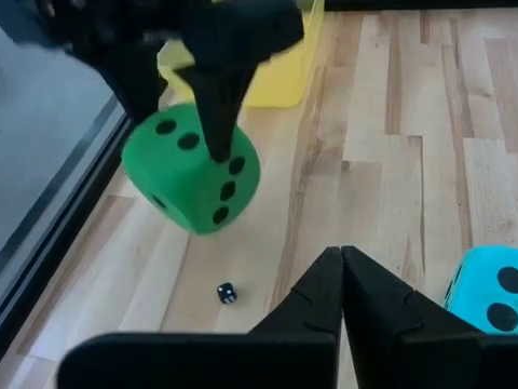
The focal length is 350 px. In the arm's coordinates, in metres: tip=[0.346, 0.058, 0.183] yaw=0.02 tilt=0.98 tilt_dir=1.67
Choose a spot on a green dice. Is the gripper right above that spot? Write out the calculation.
Green dice: at (200, 189)
Going straight down, the gripper lands at: (353, 371)
Offset right in the image ≈ -0.100 m
Offset up in the image ≈ 0.103 m
Image right, in the arm's axes = (cos(yaw), sin(yaw)) = (cos(0.02), sin(0.02)) = (1.000, 0.020)
Image up, in the arm's axes = (-sin(yaw), cos(yaw)) = (-0.020, 1.000)
Move = offset right * image right + offset up * image up = -0.100 * (1.000, 0.020) + 0.103 * (-0.020, 1.000) = (-0.102, 0.101) m
Goal = tip + move = (0.346, 0.058) + (-0.102, 0.101) = (0.244, 0.159) m
Length of the move = sqrt((-0.102)^2 + 0.101^2) = 0.144 m
Lined up (within 0.02 m)? 0.144 >= 0.02, so no
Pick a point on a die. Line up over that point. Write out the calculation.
Die: at (516, 295)
Going straight down, the gripper lands at: (353, 371)
Offset right in the image ≈ 0.102 m
Offset up in the image ≈ 0.027 m
Image right, in the arm's axes = (cos(yaw), sin(yaw)) = (cos(0.02), sin(0.02)) = (1.000, 0.020)
Image up, in the arm's axes = (-sin(yaw), cos(yaw)) = (-0.020, 1.000)
Move = offset right * image right + offset up * image up = 0.102 * (1.000, 0.020) + 0.027 * (-0.020, 1.000) = (0.101, 0.029) m
Goal = tip + move = (0.346, 0.058) + (0.101, 0.029) = (0.447, 0.087) m
Length of the move = sqrt(0.101^2 + 0.029^2) = 0.105 m
Lined up to begin with (within 0.02 m)? 0.105 >= 0.02, so no
